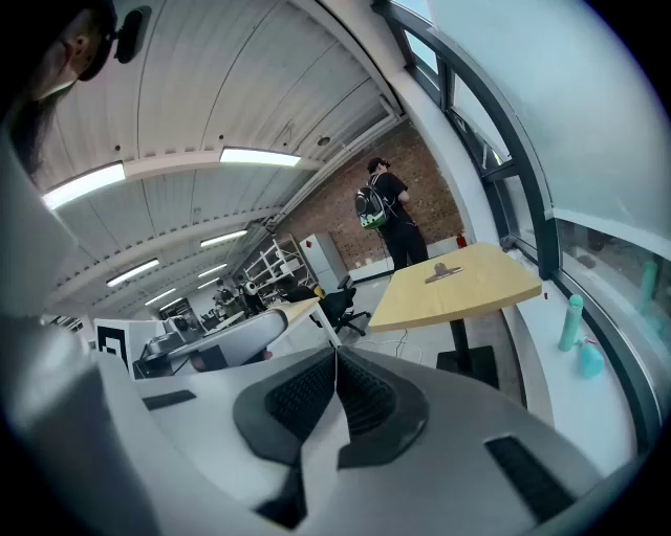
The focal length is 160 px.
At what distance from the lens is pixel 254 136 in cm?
160.5

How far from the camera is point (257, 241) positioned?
5229 mm

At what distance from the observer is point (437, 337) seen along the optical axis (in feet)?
3.857

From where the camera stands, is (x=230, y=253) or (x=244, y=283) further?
(x=230, y=253)

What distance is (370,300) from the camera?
256.8 centimetres

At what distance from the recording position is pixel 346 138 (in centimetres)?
260.3

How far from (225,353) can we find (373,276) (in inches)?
142.00

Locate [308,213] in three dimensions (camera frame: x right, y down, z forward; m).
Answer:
(-0.722, -1.414, 3.863)

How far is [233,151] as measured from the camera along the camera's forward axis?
131.4 centimetres

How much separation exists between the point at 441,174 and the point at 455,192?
80.9 centimetres

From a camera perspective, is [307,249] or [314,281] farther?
[314,281]

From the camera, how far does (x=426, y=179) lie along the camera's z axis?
7.625ft

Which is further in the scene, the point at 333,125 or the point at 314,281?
the point at 314,281

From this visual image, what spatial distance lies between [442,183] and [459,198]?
95.3 cm

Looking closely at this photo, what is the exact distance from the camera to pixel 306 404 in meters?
0.074

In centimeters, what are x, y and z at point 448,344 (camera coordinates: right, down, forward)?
(88.5, 61.1, 104.3)

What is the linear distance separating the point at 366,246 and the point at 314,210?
1.570 meters

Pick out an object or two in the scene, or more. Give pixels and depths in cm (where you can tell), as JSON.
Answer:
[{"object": "clip", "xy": [447, 273], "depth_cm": 62.9}, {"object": "backpack", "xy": [382, 214]}]
